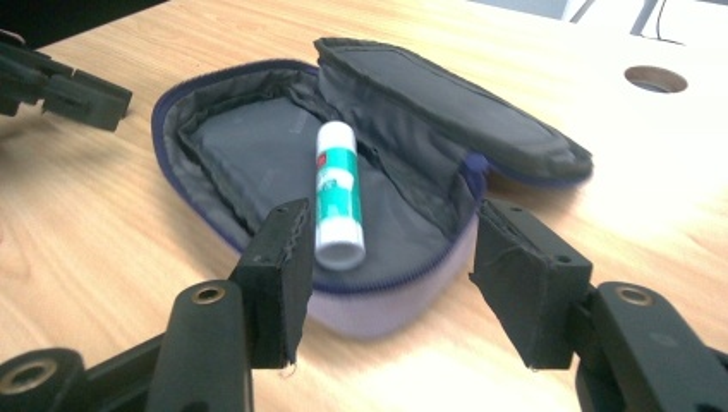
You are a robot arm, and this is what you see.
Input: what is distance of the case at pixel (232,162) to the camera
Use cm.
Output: Depth: 25.3 centimeters.
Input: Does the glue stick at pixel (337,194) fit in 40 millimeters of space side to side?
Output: Yes.
